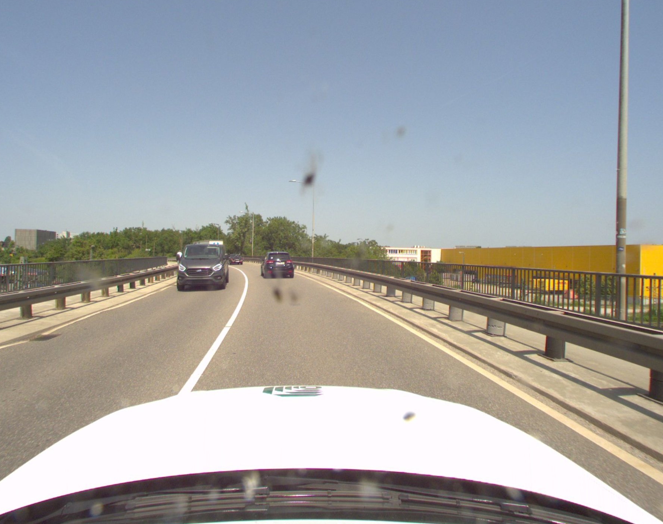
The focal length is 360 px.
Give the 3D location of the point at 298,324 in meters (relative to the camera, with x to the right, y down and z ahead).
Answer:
(-0.72, 1.28, 7.48)

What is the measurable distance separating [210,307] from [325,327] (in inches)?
166

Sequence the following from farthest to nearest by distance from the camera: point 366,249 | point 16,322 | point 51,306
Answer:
1. point 366,249
2. point 51,306
3. point 16,322

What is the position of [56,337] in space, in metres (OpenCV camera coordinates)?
(-5.38, 1.46, 6.48)

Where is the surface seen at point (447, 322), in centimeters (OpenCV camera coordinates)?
(219, 116, 738)

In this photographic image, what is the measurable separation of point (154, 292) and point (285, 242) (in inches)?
1991

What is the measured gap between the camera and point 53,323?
23.9ft

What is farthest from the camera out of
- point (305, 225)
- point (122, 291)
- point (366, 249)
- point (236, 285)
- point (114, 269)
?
point (366, 249)

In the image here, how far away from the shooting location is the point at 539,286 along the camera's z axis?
930 cm

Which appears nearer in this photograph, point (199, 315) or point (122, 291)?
point (199, 315)

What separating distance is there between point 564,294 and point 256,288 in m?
10.3

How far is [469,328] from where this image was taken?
6910 mm

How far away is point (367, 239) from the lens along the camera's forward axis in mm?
76837

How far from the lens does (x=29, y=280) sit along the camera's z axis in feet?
36.9

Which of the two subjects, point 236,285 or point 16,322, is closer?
point 16,322

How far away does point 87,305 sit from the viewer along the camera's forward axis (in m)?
9.54

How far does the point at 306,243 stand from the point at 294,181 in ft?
99.5

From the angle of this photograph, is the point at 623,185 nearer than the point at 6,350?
No

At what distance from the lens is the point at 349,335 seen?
21.9 feet

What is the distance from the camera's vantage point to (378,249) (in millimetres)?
77850

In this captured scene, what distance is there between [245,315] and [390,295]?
193 inches

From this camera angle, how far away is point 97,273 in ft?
53.9

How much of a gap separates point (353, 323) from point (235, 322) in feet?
8.39
